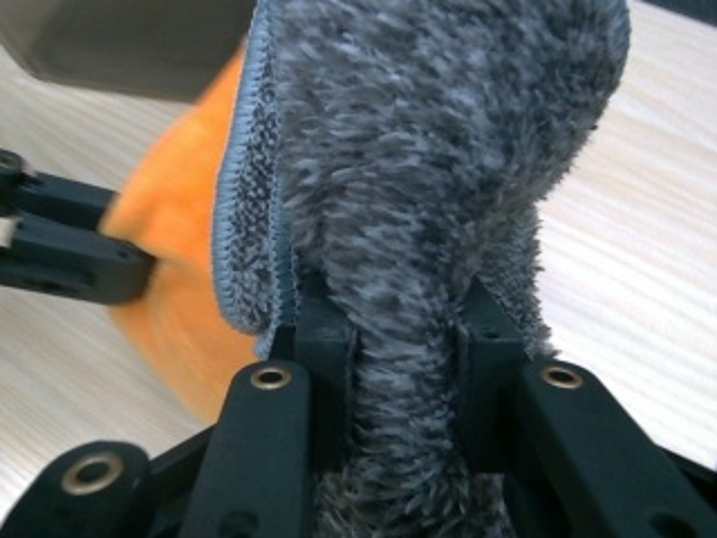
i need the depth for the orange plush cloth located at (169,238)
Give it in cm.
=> about 12.6cm
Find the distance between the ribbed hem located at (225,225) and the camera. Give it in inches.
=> about 3.6in
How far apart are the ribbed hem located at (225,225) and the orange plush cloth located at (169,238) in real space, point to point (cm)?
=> about 4.3cm
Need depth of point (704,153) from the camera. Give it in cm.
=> about 29.5cm
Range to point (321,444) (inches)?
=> about 3.0in
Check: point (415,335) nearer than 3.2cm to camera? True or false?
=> false
